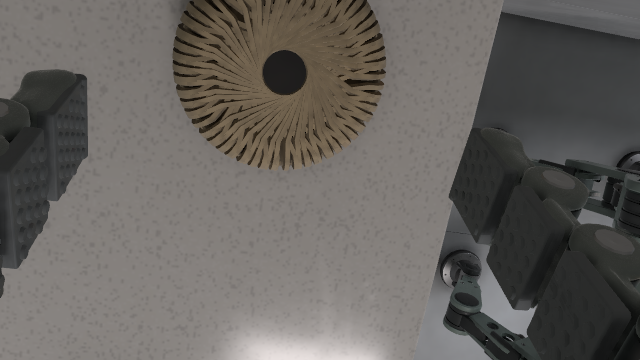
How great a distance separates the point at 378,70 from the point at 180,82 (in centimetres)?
6.7

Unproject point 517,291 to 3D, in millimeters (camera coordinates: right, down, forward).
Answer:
(43, 24, 128)

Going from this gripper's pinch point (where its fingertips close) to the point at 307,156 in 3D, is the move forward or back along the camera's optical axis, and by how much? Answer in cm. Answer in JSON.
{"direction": "forward", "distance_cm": 5.2}

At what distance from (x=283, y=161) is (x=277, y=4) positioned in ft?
0.170

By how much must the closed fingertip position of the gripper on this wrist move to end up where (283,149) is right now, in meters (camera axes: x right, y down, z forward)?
(-0.003, -0.004, 0.050)

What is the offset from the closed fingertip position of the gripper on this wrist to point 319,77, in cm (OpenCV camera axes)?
(0.9, -2.7, 4.3)

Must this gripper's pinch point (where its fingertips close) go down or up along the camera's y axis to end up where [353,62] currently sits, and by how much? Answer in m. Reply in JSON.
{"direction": "up", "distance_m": 0.032}

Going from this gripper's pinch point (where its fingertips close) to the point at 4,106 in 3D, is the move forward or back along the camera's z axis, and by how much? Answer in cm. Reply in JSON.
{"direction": "back", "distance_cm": 3.1}

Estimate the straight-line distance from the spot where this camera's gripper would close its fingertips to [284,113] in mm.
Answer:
48

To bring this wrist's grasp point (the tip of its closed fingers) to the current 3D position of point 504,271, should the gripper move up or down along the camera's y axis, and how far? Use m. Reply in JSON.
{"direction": "down", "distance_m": 0.027}

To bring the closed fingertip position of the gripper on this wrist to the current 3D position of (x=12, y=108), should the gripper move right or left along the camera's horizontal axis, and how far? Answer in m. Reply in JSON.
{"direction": "left", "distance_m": 0.053}

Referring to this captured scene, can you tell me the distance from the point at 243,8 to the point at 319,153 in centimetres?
5.3

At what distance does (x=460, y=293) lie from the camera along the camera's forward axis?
114.2cm

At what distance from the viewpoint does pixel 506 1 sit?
0.922 metres

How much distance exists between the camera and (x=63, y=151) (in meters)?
0.130

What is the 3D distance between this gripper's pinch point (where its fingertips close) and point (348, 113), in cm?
5.4

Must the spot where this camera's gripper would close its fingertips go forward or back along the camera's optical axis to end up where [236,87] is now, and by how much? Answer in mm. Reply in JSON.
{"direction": "forward", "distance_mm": 41}

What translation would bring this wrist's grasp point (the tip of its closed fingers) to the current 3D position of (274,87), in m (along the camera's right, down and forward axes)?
(-0.006, -0.024, 0.043)

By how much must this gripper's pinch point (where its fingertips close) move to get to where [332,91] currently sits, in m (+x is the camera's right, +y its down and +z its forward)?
(0.013, -0.023, 0.045)

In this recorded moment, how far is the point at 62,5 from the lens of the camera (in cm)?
24.2
